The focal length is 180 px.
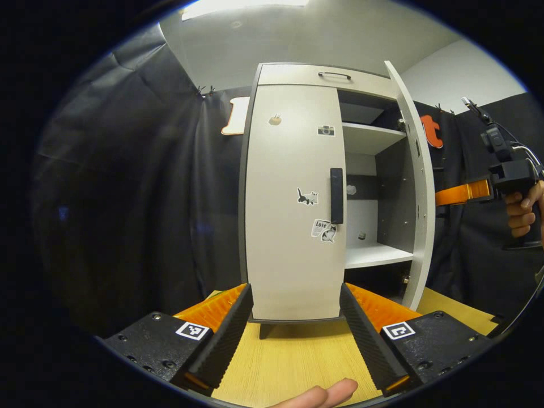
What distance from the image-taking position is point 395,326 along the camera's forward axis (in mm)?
55

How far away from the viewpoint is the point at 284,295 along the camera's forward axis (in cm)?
41.3

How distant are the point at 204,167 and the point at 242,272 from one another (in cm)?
65.6

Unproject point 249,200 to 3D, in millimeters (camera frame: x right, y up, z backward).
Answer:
(-54, 10, -423)

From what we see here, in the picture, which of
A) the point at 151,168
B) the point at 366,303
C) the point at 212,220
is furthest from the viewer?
the point at 212,220

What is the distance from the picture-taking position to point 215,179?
0.86m

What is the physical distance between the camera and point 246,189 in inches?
16.70

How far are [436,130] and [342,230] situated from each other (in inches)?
42.16

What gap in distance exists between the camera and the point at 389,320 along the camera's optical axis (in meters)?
0.07

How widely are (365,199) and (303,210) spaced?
40.9 cm

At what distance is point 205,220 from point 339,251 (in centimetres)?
67.2

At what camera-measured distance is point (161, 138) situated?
0.61 meters

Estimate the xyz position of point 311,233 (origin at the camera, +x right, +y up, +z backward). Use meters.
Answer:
(0.091, -0.079, -0.411)

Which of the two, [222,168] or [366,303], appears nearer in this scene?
[366,303]

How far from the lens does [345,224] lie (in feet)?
1.32

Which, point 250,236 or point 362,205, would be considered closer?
point 250,236

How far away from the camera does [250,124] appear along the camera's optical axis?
0.43 metres

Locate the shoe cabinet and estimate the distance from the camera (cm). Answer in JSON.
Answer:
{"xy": [297, 198], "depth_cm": 41.6}

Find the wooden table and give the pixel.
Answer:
(297, 357)
